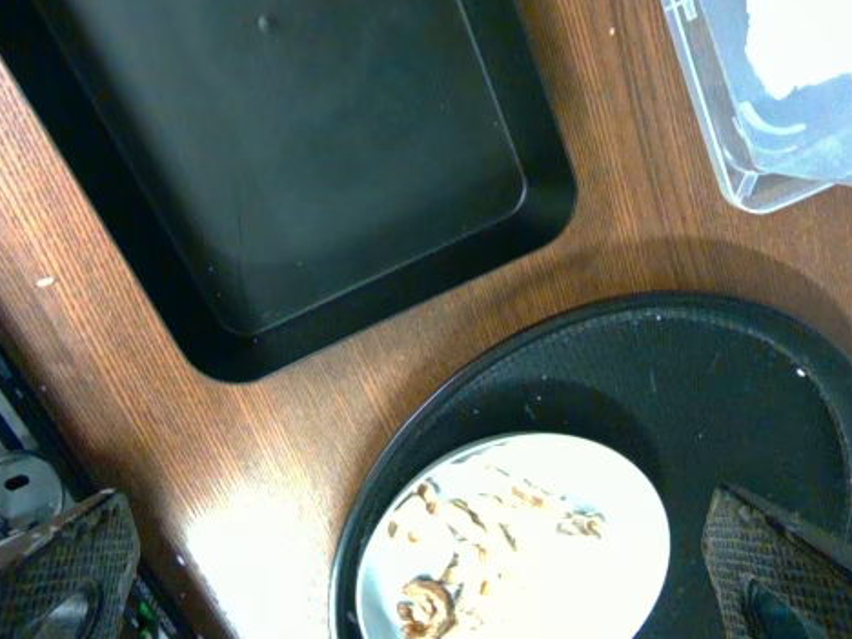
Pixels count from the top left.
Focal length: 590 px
In this shot, the vertical image direction of the plate at (567,465) with respect to the black tray at (301,126) is down.
In the image, the sideways direction toward the plate at (567,465) for the gripper is right.
To line up with the black tray at (301,126), the gripper should sidestep left.
